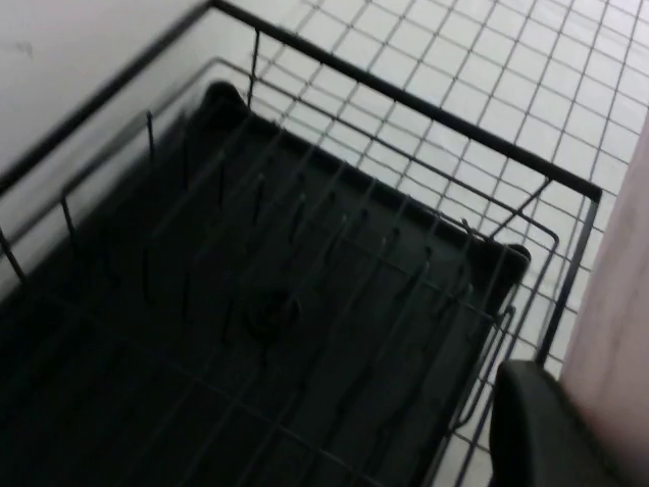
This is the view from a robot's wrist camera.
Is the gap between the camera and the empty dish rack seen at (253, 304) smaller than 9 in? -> No
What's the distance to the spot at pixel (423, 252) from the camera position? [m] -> 0.482
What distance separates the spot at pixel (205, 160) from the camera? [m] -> 0.485
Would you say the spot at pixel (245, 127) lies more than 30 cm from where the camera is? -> Yes
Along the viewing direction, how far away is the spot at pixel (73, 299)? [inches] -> 16.1
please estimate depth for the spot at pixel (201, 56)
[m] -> 0.467
